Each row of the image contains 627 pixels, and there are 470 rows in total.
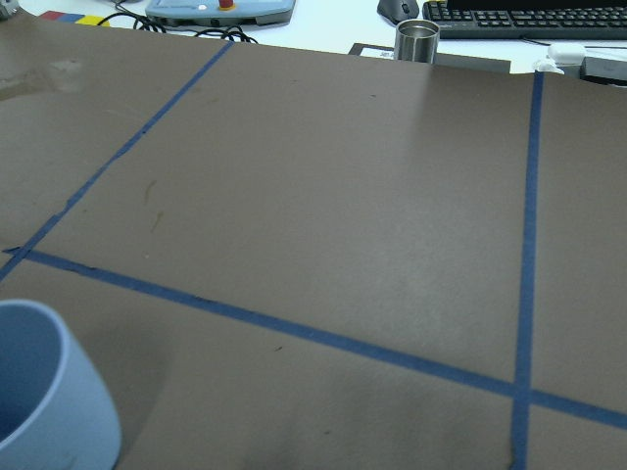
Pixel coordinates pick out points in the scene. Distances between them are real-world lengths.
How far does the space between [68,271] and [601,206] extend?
1.482ft

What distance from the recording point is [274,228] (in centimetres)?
38.9

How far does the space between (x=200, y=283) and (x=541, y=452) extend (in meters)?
0.25

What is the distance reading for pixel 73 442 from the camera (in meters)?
0.21

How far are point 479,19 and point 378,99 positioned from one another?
1.495ft

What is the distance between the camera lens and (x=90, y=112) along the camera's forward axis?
0.53 m

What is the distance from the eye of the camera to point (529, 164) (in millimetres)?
431

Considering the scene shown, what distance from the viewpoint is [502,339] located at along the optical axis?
0.31m

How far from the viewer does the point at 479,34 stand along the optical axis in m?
0.81

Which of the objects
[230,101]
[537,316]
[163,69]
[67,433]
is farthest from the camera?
[163,69]

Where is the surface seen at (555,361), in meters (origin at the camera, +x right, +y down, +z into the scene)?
(0.159, 0.085, 0.299)

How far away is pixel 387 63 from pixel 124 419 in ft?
1.60

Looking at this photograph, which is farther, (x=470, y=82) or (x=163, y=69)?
(x=163, y=69)

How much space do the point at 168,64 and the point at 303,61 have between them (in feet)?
0.58

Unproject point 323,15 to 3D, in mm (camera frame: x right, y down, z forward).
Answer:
(18, -441, 914)

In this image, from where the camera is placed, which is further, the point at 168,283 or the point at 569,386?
the point at 168,283

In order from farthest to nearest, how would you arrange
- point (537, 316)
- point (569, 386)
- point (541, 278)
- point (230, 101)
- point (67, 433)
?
1. point (230, 101)
2. point (541, 278)
3. point (537, 316)
4. point (569, 386)
5. point (67, 433)

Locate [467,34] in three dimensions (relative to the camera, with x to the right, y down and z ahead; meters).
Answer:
(0.275, -0.358, 0.813)

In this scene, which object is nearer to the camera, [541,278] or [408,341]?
[408,341]

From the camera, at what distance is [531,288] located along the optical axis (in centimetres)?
33.8

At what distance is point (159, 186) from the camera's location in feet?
1.42

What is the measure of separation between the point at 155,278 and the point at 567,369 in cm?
30.2

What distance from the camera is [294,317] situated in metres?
0.33
